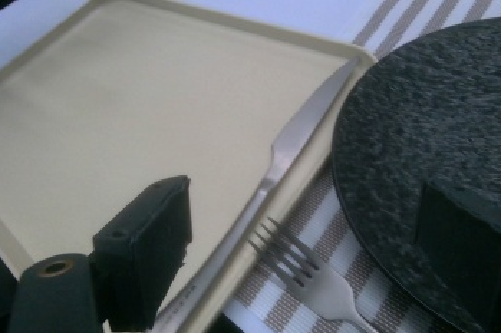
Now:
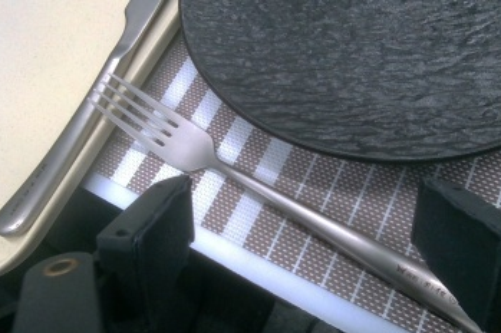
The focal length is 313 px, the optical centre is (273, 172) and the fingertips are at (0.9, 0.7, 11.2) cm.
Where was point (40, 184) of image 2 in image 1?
[188, 305]
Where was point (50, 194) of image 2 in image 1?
[195, 316]
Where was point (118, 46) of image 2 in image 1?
[265, 179]
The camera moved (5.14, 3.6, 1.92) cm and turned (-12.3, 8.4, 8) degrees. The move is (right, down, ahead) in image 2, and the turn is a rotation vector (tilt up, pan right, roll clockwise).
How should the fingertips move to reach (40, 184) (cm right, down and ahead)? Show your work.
In image 1: (188, 305)
Lens distortion: small
Without the rotation = (188, 305) rotated by (12.3, -8.4, -8) degrees = (159, 249)
Parallax in x = 159 - 40 = 119 px
Pixels from centre = 159 - 273 = -114 px
Depth = (focal length · move right - pixels from centre · move ahead) / parallax = (313 · 5.14 - (-114) · 1.92) / 119 = (1608.82 - (-218.88)) / 119 = 1827.7 / 119 = 15.4 cm
Right of the camera = (x - centre x) · depth / focal length = (40 - 273) · 15.4 / 313 = -11.5 cm
Down from the camera = (y - centre y) · depth / focal length = (184 - 172) · 15.4 / 313 = 0.6 cm
Offset = (right, down, depth) - fingertips = (-11.5, 0.6, 15.4) - (0.9, 0.7, 11.2) = (-12.4, -0.1, 4.2) cm
Is that point where the fingertips would close? no
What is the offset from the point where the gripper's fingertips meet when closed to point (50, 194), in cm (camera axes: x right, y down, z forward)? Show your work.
In image 1: (195, 316)
Lens distortion: small
Without the rotation = (195, 316) rotated by (12.3, -8.4, -8) degrees = (168, 257)
Parallax in x = 168 - 50 = 118 px
Pixels from centre = 168 - 273 = -105 px
Depth = (focal length · move right - pixels from centre · move ahead) / parallax = (313 · 5.14 - (-105) · 1.92) / 118 = (1608.82 - (-201.6)) / 118 = 1810.42 / 118 = 15.3 cm
Right of the camera = (x - centre x) · depth / focal length = (50 - 273) · 15.3 / 313 = -10.9 cm
Down from the camera = (y - centre y) · depth / focal length = (194 - 172) · 15.3 / 313 = 1.1 cm
Offset = (right, down, depth) - fingertips = (-10.9, 1.1, 15.3) - (0.9, 0.7, 11.2) = (-11.8, 0.4, 4.1) cm
Is that point where the fingertips would close? no
